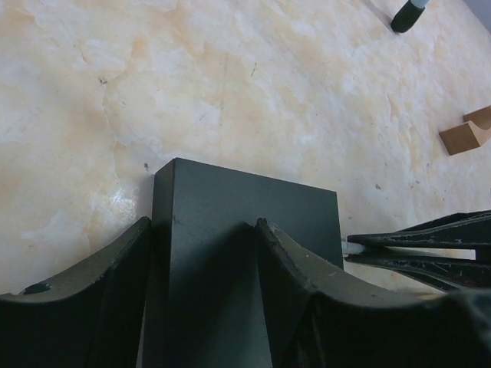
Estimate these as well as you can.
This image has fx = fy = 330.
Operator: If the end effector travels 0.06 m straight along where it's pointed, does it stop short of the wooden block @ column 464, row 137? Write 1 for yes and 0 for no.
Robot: 1
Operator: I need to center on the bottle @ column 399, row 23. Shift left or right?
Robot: right
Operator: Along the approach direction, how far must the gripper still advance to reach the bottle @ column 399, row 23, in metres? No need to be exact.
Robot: roughly 0.24 m
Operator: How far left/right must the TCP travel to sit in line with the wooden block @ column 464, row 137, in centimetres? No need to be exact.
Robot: right by 24 cm
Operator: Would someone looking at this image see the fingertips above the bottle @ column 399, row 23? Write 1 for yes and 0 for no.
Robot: 0
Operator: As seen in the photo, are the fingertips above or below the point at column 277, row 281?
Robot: above
